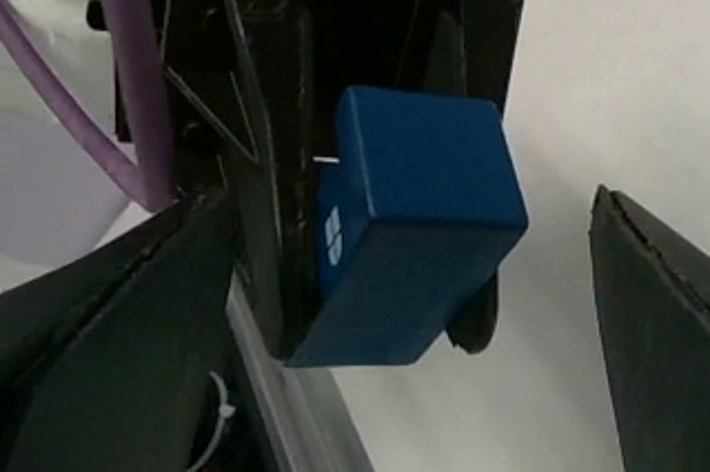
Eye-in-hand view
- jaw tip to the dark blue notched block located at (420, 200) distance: 0.5 centimeters.
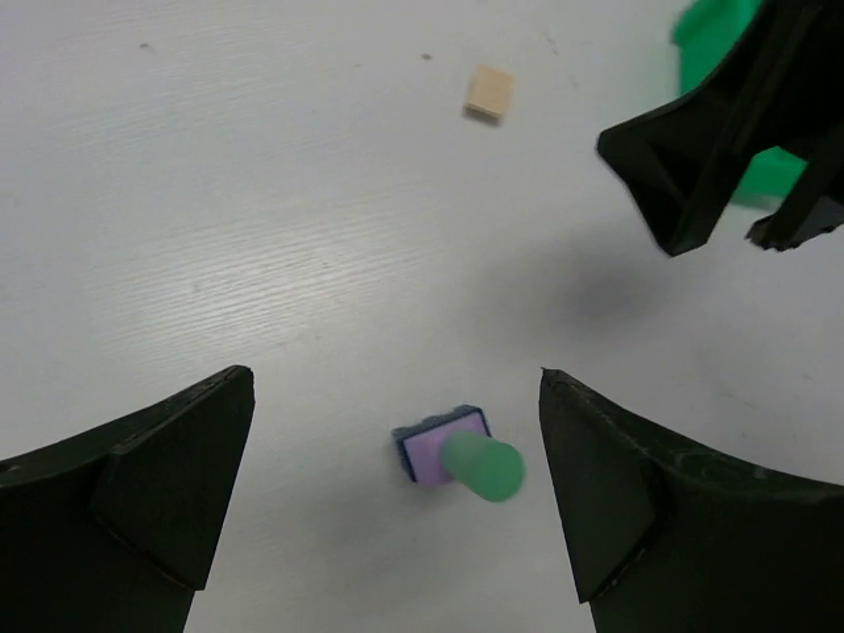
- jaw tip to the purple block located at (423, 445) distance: 17.6 centimeters.
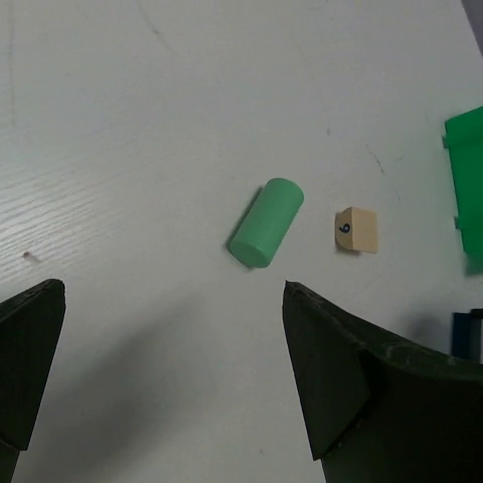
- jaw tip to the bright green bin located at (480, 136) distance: 40.9 centimeters.
